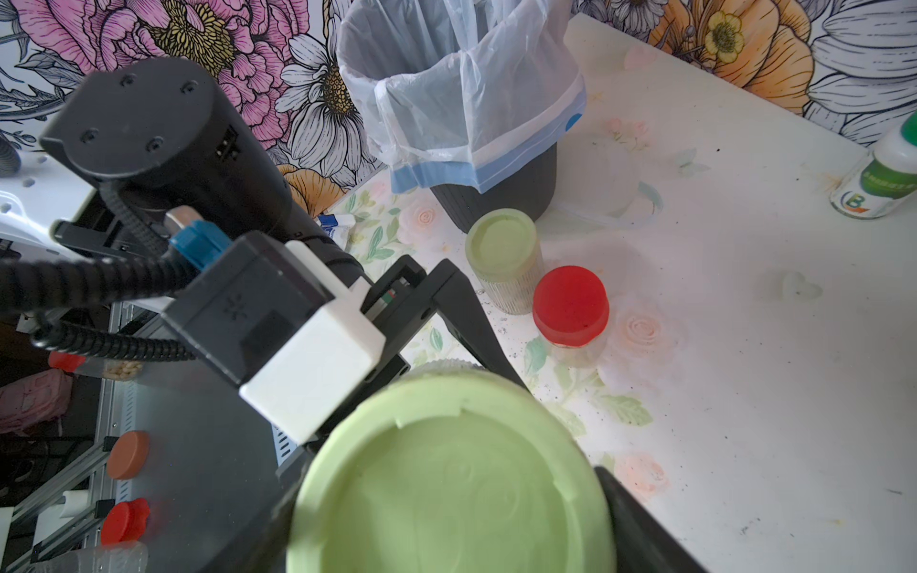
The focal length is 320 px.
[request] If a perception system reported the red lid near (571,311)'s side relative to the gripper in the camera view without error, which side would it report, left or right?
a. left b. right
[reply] b.
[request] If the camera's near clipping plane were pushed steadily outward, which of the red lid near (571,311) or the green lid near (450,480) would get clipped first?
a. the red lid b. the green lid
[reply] b.
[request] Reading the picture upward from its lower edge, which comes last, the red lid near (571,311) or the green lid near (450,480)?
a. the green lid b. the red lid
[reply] b.
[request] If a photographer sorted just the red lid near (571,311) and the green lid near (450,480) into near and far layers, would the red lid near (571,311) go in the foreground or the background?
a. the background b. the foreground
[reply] a.
